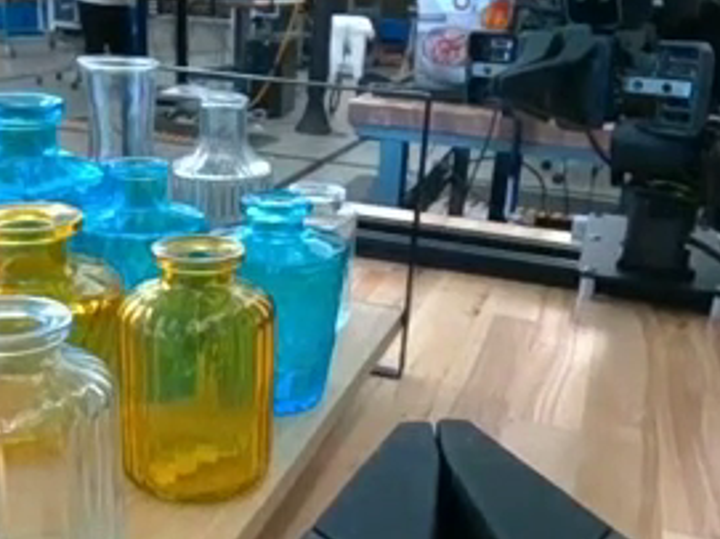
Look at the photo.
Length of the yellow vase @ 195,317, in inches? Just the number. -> 4
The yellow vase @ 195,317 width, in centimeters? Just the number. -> 6
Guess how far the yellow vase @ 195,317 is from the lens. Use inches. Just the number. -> 12
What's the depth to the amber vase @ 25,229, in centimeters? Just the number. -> 32
